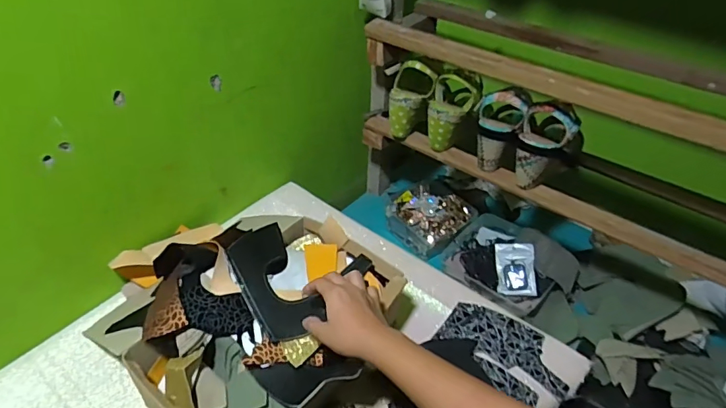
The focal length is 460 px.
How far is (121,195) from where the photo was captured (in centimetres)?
66.7

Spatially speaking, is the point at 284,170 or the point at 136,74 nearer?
the point at 136,74

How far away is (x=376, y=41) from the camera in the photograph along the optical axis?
32.30 inches

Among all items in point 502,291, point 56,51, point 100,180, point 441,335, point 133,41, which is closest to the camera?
point 56,51

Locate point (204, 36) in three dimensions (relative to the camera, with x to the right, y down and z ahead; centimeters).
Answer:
(-22.4, -23.7, 65.0)

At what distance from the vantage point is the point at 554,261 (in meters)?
0.925

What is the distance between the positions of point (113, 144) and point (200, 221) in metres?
0.231

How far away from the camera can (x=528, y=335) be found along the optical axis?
692 millimetres

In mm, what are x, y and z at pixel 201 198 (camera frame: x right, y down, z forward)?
(-275, -9, 786)

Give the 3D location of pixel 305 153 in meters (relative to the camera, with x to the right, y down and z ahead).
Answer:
(-0.120, -0.105, 0.957)

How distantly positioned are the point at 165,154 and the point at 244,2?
0.255 m

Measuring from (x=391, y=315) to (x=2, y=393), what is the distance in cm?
54.7

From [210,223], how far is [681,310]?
83.8 cm

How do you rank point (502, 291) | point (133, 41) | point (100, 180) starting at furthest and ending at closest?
point (502, 291)
point (100, 180)
point (133, 41)

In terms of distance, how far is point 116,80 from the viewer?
0.583 meters

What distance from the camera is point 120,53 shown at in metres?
0.569

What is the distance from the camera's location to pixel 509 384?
645 mm

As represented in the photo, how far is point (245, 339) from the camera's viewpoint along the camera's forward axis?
1.947ft

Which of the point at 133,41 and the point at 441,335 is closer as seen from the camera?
the point at 133,41

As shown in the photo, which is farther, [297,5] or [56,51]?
[297,5]

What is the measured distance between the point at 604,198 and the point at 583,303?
0.270 metres

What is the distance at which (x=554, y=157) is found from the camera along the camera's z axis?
2.599 feet

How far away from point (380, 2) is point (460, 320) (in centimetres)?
54.9
